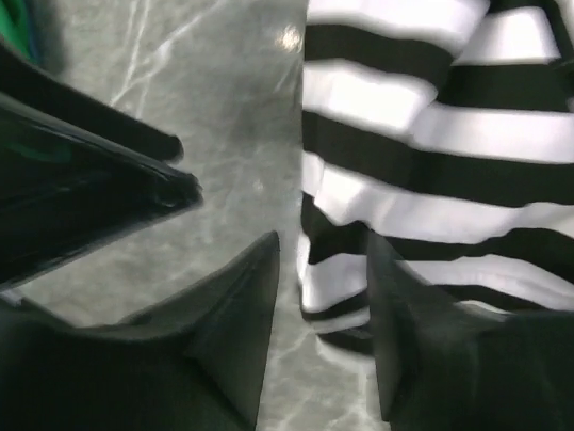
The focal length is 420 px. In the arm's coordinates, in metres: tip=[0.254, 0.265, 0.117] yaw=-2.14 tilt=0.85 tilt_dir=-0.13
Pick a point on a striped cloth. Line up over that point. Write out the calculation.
Striped cloth: pixel (452, 49)
Spot straight below the gripper: (407, 204)
Offset right in the image: about 0.039 m
Offset up in the image: about 0.068 m
Image right, in the arm's axes = (cos(yaw), sin(yaw)) = (cos(-2.14), sin(-2.14)) = (-0.539, -0.842)
Image up, in the arm's axes = (-sin(yaw), cos(yaw)) = (0.842, -0.539)
Move = offset right * image right + offset up * image up = 0.039 * (-0.539, -0.842) + 0.068 * (0.842, -0.539) = (0.036, -0.069) m
Target = tip + move = (0.254, 0.265) + (0.036, -0.069) = (0.290, 0.196) m
Length of the move = sqrt(0.036^2 + (-0.069)^2) = 0.078 m
Lined up before the move (within 0.02 m)? 0.078 >= 0.02, so no
